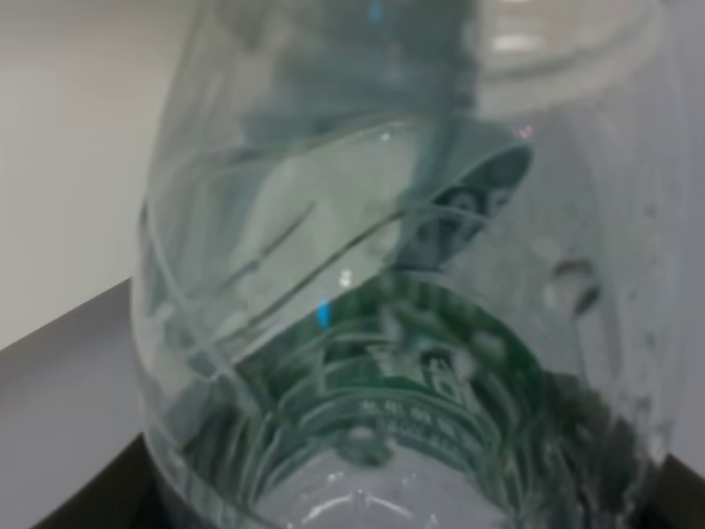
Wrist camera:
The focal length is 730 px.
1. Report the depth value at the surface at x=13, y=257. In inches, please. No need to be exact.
around 11 inches
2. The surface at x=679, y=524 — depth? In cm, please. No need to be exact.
around 9 centimeters
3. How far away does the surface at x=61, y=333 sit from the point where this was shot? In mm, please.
around 329 millimeters
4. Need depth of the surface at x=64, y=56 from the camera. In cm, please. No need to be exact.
around 22 centimeters
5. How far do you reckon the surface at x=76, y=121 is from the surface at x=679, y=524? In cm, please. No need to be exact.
around 21 centimeters
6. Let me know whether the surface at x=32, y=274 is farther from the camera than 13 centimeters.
yep
